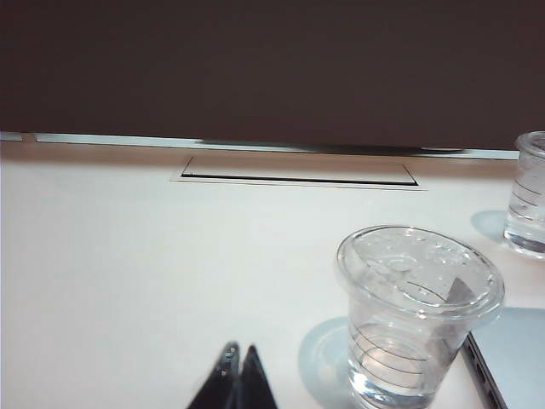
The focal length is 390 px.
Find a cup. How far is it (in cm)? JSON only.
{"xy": [524, 225], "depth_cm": 44.7}
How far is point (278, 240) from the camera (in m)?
0.475
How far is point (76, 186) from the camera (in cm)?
61.0
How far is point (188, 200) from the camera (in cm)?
57.0
